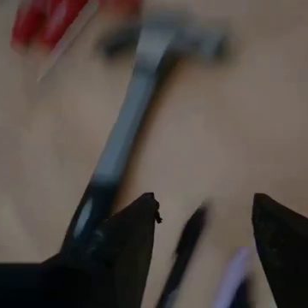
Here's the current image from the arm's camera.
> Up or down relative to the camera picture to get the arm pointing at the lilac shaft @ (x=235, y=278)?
down
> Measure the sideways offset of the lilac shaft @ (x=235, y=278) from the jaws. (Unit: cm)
right by 2.9 centimeters
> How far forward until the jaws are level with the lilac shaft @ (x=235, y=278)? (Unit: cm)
4.4 centimeters
